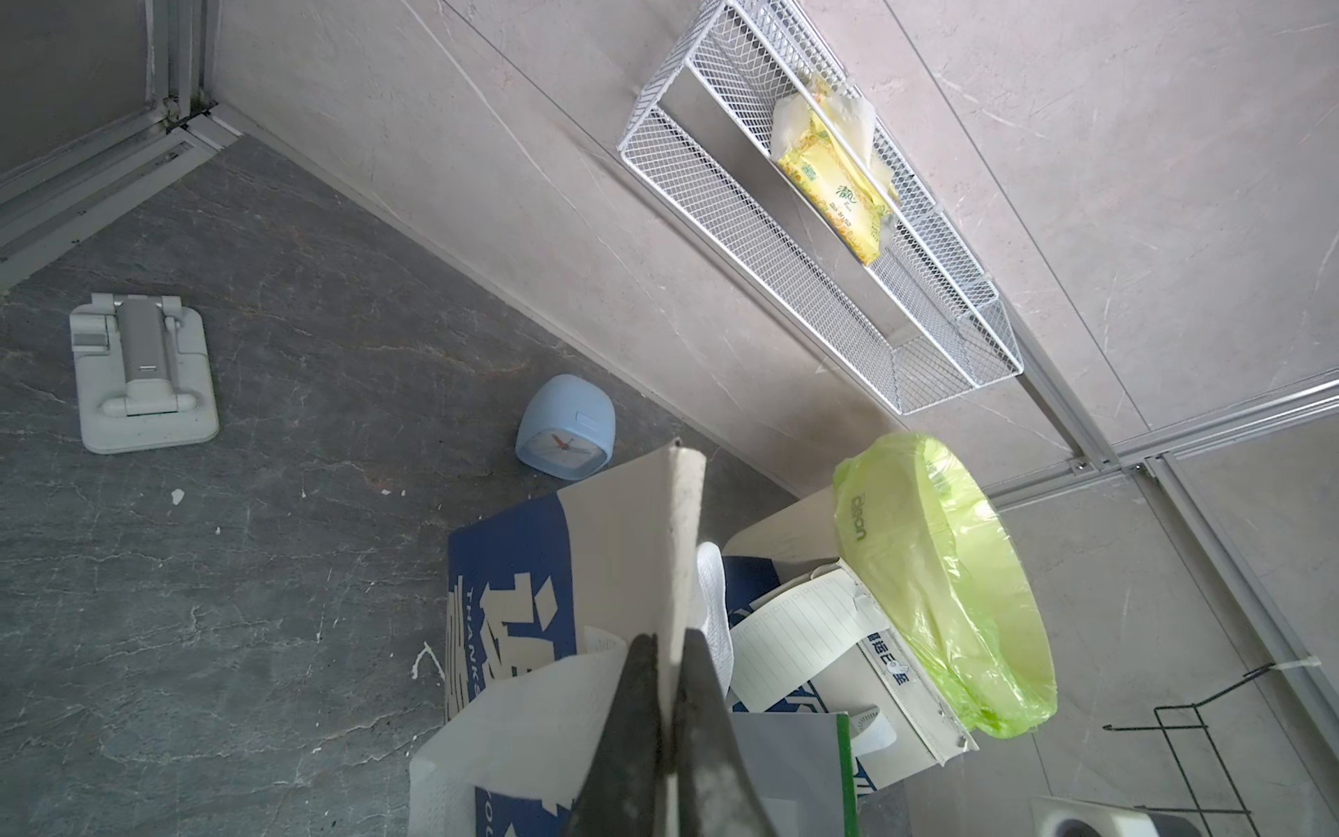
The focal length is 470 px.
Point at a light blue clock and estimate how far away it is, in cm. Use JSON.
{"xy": [565, 440], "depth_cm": 50.2}
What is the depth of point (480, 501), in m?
0.475
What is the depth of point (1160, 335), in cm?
59.0
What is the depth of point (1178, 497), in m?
0.668
